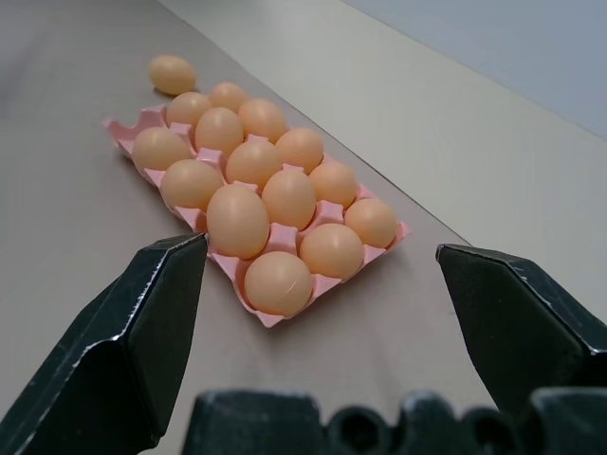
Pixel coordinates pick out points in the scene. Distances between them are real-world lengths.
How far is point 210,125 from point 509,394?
283 millimetres

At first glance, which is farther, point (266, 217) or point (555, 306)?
point (266, 217)

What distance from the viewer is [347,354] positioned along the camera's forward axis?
0.224m

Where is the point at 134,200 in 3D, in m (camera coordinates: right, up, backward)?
(-0.129, 0.020, -0.292)

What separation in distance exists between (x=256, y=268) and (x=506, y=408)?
0.537ft

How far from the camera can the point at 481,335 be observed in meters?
0.081

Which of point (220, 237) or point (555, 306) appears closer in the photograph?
point (555, 306)

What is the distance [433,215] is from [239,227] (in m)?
0.190

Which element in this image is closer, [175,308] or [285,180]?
[175,308]

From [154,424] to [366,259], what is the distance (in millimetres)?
201

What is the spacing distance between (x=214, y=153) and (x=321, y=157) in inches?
3.51

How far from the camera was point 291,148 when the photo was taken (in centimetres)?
30.5

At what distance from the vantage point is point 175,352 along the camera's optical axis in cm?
7.4

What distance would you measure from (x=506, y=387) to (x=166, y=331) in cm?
6.6

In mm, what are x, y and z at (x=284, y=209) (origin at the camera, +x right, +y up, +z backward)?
(-10, 11, -258)

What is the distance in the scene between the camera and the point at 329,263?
235 mm

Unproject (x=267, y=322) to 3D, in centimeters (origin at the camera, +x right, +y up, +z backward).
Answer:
(-1.7, -5.4, -20.8)

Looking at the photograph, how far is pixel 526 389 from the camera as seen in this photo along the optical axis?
2.64 inches

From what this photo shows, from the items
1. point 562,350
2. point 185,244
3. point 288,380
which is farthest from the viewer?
point 288,380

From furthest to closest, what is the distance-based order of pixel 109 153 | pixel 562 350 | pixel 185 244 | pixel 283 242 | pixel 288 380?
pixel 109 153
pixel 283 242
pixel 288 380
pixel 185 244
pixel 562 350

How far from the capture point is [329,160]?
0.322m

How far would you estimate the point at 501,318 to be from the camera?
7.4 centimetres

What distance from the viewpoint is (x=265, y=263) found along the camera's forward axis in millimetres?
221
